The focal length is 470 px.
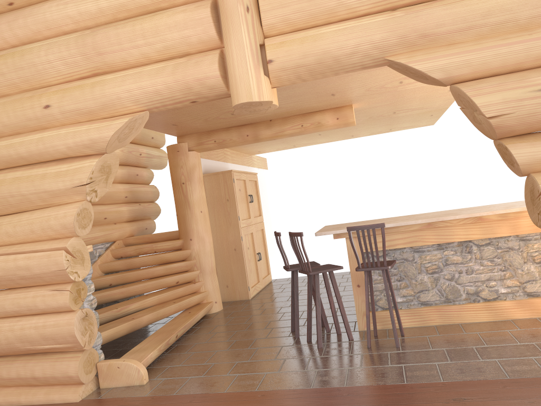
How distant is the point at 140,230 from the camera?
8.61 metres

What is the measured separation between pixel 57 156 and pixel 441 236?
4.31 m

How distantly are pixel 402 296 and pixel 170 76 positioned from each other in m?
3.66

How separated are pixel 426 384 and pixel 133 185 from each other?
20.8ft

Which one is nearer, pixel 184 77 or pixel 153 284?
pixel 184 77

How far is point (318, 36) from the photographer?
4.06 meters

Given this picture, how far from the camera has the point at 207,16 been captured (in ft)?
14.0

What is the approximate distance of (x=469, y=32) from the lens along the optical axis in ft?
12.5

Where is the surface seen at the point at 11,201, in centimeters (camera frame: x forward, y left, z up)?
(492, 272, 1)

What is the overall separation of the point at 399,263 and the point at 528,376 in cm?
204

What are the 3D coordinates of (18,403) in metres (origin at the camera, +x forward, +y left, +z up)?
(4.78, 2.57, -2.04)

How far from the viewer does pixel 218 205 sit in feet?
28.5

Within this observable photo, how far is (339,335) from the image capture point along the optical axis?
5612 millimetres

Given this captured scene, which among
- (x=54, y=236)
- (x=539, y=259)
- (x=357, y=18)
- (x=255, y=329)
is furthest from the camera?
(x=255, y=329)

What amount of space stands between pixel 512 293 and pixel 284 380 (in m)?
2.86

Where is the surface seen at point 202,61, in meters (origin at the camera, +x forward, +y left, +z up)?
(4.31, 0.63, 1.30)

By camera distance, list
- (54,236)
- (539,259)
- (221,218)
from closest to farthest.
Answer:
(54,236), (539,259), (221,218)

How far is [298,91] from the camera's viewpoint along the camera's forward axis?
19.5ft

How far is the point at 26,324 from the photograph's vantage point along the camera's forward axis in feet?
15.7

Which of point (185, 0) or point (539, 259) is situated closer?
point (185, 0)

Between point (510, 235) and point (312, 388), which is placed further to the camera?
point (510, 235)

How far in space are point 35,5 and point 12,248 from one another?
2521mm

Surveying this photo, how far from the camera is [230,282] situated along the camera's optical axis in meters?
8.68
